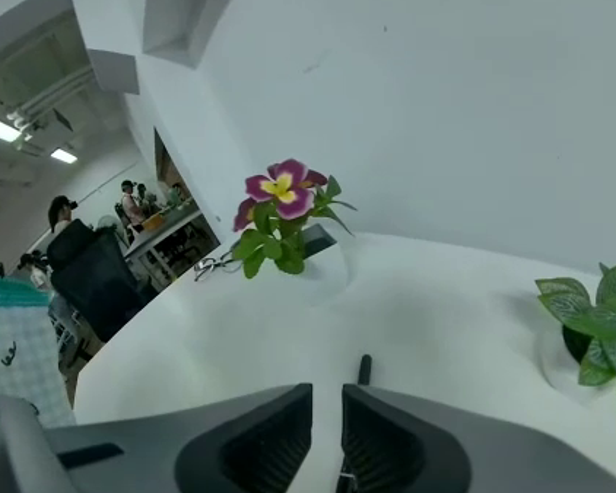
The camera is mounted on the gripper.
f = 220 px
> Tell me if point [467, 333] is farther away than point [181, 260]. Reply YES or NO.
NO
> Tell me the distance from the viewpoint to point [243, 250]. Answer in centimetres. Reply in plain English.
About 19.9 centimeters from the camera.
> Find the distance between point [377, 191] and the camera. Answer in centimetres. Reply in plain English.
42.6 centimeters or so.
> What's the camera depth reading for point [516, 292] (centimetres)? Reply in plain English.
Looks like 16.5 centimeters.
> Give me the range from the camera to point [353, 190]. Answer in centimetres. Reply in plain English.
I'd estimate 47.5 centimeters.
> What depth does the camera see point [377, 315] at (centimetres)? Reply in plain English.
About 21.5 centimeters from the camera.
